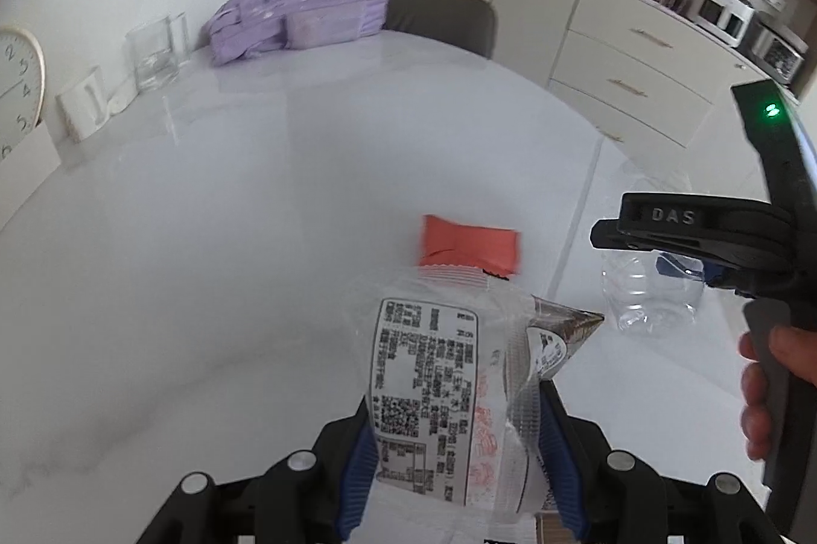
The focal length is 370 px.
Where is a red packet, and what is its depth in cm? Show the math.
Pixel: (470, 244)
Edge pixels: (421, 239), (520, 254)
Size in pixels = √((520 − 421)² + (254 − 239)²) = 100 px
Real size ≈ 7.9 cm
Distance from the camera = focal length × real size ÷ size in pixels = 370 × 7.9 ÷ 100 = 29.2 cm
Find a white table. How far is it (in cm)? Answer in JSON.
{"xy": [224, 248], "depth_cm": 25.6}
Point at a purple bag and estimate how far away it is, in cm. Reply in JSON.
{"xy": [297, 12], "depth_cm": 42.4}
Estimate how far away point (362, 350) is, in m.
0.090
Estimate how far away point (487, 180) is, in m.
0.356
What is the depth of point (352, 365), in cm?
22.9
